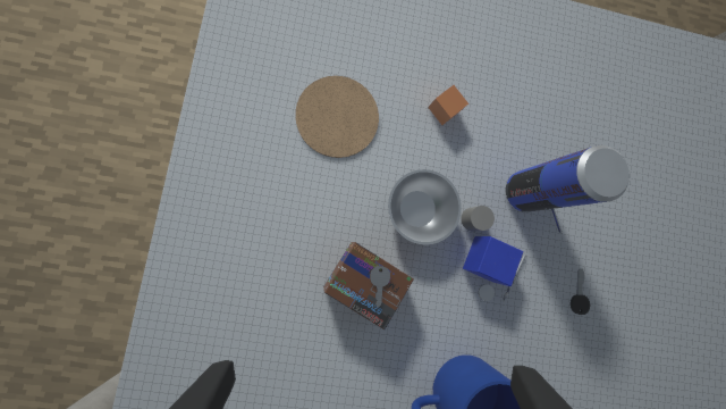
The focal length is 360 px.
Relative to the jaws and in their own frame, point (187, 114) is 8.4 inches left, 1.5 inches up and 13.6 inches forward.
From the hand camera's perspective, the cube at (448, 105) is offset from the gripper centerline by 1.8 inches up.
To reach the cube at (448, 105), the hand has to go right.
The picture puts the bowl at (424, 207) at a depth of 17.1 inches.
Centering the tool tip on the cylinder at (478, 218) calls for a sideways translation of 4.9 inches right.
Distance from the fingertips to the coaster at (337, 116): 14.7 inches.
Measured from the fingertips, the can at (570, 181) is 12.6 inches away.
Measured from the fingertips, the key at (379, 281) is 11.1 inches away.
